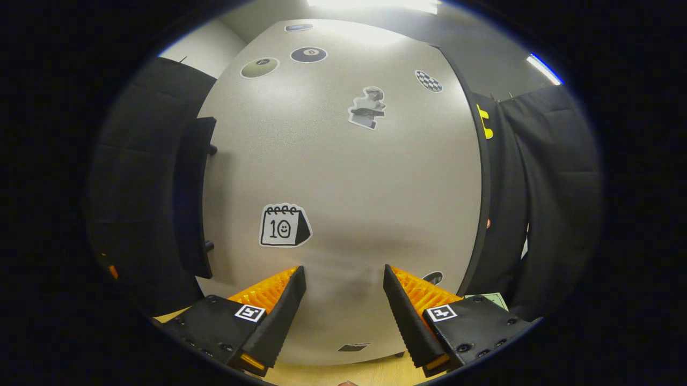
pixel (355,190) range from camera (metres) = 0.152
lens-to-pixel (396,253) distance (metres) = 0.161
distance camera to pixel (326,284) (metres) = 0.148
direct distance pixel (262,193)–pixel (472,225) (metres) = 0.257
proximity winner pixel (262,193) vs pixel (410,164) = pixel (262,193)
deeper object, pixel (341,263) vs pixel (472,225) = pixel (472,225)
